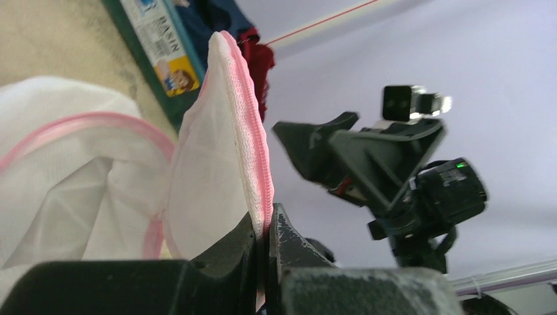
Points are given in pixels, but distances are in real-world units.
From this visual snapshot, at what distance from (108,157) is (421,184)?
0.31m

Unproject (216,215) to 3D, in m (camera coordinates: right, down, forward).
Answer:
(-0.037, 0.031, 0.159)

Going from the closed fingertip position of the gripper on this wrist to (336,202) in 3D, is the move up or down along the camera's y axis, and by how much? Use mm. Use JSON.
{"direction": "down", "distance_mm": 79}

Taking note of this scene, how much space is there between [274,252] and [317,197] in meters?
0.62

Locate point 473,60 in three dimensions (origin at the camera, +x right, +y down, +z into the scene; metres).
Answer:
(0.425, -0.224, 0.623)

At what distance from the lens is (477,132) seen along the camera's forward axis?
0.64 meters

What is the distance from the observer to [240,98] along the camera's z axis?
11.2 centimetres

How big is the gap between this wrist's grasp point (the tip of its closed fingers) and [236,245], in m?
0.06

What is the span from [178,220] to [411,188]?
0.837ft

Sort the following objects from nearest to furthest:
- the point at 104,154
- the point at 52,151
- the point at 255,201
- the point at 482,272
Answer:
the point at 255,201 < the point at 52,151 < the point at 104,154 < the point at 482,272

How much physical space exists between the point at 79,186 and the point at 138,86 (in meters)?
0.18

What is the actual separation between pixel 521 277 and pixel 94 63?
94.3cm

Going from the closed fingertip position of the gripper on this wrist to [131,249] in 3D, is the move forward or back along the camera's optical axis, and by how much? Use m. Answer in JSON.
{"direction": "forward", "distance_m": 0.072}

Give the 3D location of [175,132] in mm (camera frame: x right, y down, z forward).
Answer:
(-152, -39, 396)

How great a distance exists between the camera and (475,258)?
671 mm

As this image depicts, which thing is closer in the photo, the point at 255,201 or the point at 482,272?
the point at 255,201

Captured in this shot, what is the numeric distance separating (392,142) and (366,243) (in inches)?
20.38

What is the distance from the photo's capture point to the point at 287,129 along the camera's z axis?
280 mm

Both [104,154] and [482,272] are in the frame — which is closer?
[104,154]

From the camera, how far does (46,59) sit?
234 mm

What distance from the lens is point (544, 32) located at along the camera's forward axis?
599mm

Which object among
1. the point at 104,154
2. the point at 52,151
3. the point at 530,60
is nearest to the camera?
the point at 52,151

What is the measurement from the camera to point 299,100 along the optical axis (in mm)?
685

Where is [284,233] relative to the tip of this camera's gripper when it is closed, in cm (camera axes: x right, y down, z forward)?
(0.8, 0.2, -4.6)

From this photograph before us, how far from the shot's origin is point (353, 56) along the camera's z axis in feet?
2.16

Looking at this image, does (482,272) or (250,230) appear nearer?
(250,230)

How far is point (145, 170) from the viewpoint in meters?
0.23
